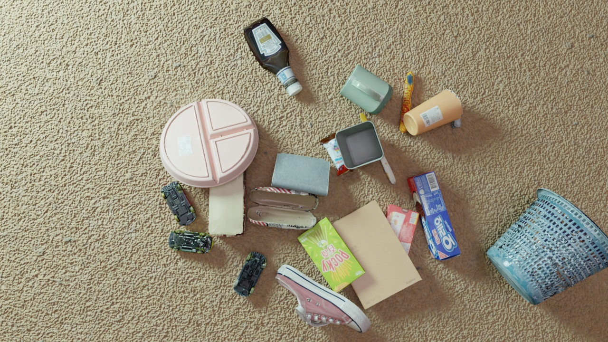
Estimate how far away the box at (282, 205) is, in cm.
100.7
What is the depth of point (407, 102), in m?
1.064
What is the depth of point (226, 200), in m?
0.961
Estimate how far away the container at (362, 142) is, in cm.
100.3
